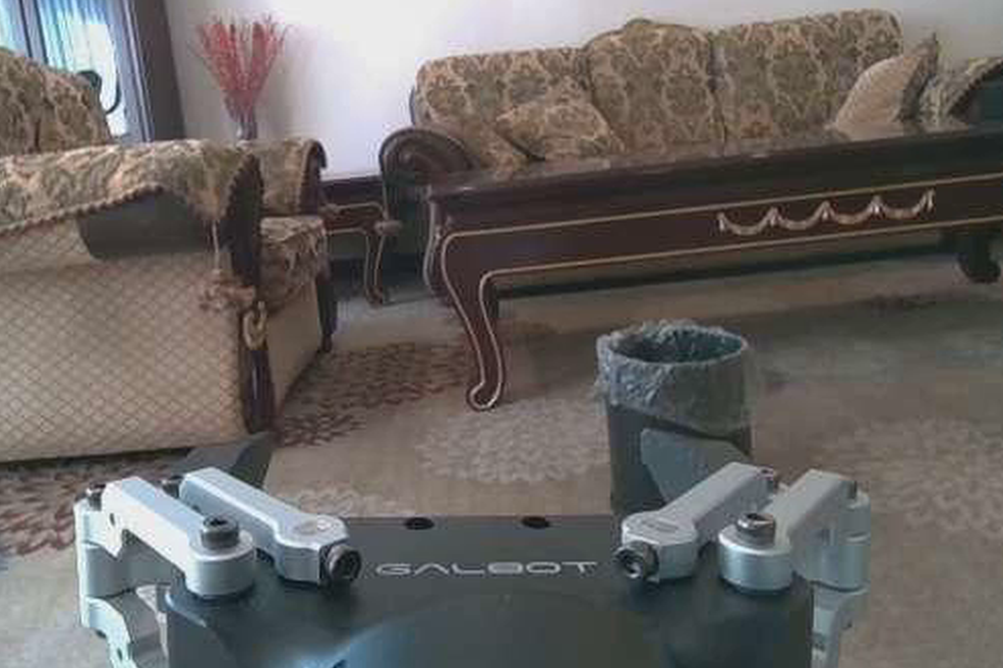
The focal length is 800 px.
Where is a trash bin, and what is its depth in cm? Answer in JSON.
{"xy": [674, 375], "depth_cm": 112.3}
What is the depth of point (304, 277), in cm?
195.3
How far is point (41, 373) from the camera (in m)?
1.632
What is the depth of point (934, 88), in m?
2.820
